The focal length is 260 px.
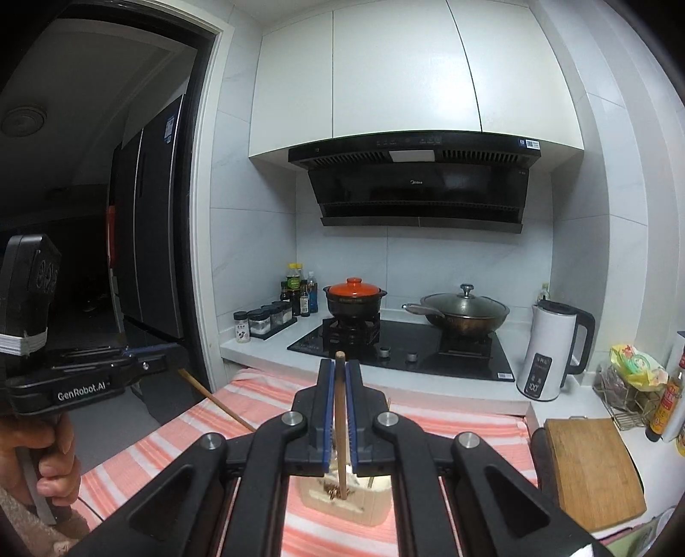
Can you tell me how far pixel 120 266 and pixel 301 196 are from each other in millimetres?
1152

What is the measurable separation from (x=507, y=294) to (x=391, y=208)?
2.094ft

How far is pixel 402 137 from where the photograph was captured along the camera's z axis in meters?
0.71

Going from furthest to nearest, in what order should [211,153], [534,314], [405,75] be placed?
[211,153], [405,75], [534,314]

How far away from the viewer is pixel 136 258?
3.356 ft

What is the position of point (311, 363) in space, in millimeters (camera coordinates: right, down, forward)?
(-82, 207, 797)

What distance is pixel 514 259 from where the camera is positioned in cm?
95.2

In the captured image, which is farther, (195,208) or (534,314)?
(195,208)

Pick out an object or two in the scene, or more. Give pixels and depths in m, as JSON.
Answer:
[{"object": "pale utensil box", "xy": [367, 501], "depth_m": 0.293}]

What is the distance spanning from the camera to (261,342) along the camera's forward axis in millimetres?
953

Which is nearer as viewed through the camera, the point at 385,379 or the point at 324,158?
the point at 385,379

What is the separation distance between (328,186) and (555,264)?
1.04 meters

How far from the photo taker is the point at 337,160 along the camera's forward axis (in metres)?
0.88

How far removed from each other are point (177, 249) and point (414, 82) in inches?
39.44

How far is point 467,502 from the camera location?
0.04 meters

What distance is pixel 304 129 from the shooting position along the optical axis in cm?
81.9

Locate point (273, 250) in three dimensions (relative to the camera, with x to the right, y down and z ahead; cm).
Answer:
(-29.7, -21.0, 118.3)

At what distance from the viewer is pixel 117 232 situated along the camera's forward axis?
44.20 inches
